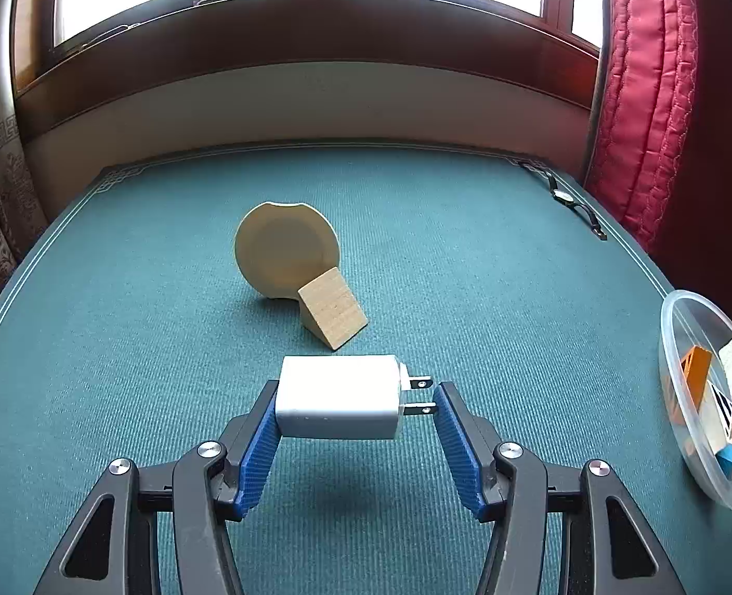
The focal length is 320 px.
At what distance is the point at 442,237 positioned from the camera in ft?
0.87

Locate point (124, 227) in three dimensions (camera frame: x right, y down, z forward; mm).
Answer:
(-251, -75, 260)

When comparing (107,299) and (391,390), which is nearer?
(391,390)

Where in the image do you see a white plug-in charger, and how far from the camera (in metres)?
(340, 404), 0.102 metres

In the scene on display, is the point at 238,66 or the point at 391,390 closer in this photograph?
the point at 391,390

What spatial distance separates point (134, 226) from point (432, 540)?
1.164 feet

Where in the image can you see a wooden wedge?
(335,308)

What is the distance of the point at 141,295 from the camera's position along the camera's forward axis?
0.20m

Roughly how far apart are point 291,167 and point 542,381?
1.108 feet

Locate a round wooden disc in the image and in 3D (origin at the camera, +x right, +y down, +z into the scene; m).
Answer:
(283, 250), at (-0.050, -0.028, 0.189)

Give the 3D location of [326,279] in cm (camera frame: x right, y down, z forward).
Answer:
(-2.2, -1.0, 18.2)

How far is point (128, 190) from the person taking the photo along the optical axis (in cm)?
32.0

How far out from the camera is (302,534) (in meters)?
0.11

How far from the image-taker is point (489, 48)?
34.9 cm

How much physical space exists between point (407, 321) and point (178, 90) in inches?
17.88

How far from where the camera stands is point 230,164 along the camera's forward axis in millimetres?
360

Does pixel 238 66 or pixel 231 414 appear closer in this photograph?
pixel 231 414

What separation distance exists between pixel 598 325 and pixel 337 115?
0.42m

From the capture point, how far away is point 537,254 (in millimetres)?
261

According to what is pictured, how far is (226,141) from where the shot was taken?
407 mm
